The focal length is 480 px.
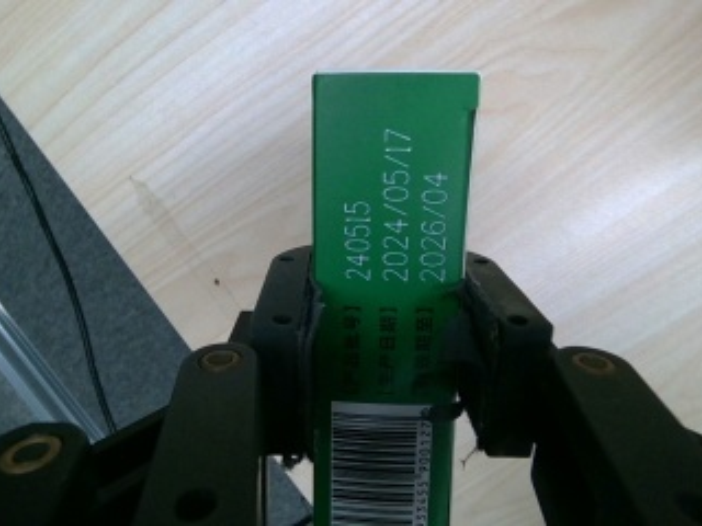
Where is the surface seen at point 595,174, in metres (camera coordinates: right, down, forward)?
(0.114, -0.041, 0.224)

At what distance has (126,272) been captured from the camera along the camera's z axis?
36.01 inches

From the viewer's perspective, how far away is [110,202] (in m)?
0.24

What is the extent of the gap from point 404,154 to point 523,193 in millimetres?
160

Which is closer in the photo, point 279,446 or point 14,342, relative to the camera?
point 279,446

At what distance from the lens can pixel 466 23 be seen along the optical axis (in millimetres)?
215

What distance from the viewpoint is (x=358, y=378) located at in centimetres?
9.3

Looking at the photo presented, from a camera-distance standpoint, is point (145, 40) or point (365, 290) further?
point (145, 40)

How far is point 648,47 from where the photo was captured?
0.21 metres

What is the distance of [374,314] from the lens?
0.09 m

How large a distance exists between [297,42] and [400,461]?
194 mm

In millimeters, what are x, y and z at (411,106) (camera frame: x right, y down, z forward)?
(11, -28, 84)

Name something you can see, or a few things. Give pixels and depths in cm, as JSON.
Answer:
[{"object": "carton", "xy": [395, 220], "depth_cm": 8.9}]

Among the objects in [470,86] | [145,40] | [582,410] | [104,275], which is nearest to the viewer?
[582,410]

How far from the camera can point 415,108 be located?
0.08m

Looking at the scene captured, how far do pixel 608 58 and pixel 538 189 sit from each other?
0.211 feet

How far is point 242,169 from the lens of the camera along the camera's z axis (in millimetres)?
235

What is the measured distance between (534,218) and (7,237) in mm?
1036
